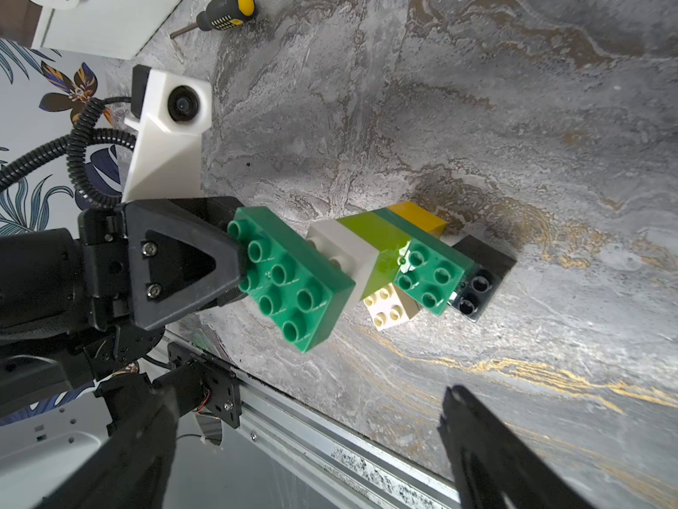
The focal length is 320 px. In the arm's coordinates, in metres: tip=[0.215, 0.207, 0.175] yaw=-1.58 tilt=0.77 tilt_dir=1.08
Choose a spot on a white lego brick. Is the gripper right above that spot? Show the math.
White lego brick: at (333, 239)
Going straight down, the gripper lands at: (444, 301)
Error right in the image ≈ -0.035 m
Error up in the image ≈ 0.036 m
Image right, in the arm's axes = (cos(yaw), sin(yaw)) = (cos(-1.58), sin(-1.58)) = (-0.009, -1.000)
Image up, in the arm's axes = (-sin(yaw), cos(yaw)) = (1.000, -0.009)
Move = error right * image right + error up * image up = -0.035 * (-0.009, -1.000) + 0.036 * (1.000, -0.009) = (0.036, 0.035) m
New position = tip + move = (0.215, 0.207) + (0.036, 0.035) = (0.251, 0.242) m
Length of the move = sqrt(0.036^2 + 0.035^2) = 0.050 m
Lined up (within 0.02 m)? 0.050 >= 0.02, so no
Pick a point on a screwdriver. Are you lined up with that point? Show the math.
Screwdriver: at (231, 9)
Going straight down, the gripper lands at: (444, 301)
Error right in the image ≈ -0.220 m
Error up in the image ≈ 0.212 m
Image right, in the arm's axes = (cos(yaw), sin(yaw)) = (cos(-1.58), sin(-1.58)) = (-0.009, -1.000)
Image up, in the arm's axes = (-sin(yaw), cos(yaw)) = (1.000, -0.009)
Move = error right * image right + error up * image up = -0.220 * (-0.009, -1.000) + 0.212 * (1.000, -0.009) = (0.214, 0.218) m
New position = tip + move = (0.215, 0.207) + (0.214, 0.218) = (0.429, 0.425) m
Length of the move = sqrt(0.214^2 + 0.218^2) = 0.305 m
Lined up (within 0.02 m)? 0.305 >= 0.02, so no
